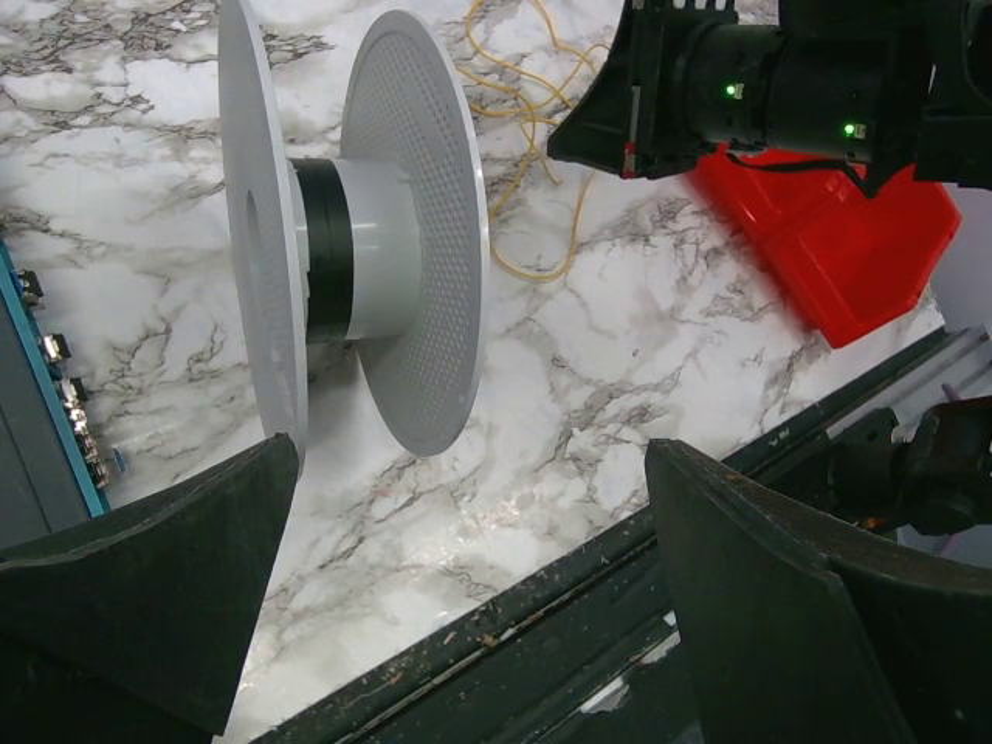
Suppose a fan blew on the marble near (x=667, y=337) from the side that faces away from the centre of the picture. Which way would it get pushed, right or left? Left
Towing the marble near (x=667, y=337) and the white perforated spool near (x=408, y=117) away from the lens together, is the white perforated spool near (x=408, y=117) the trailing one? Yes
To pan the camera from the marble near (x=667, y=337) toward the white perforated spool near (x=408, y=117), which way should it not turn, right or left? Right
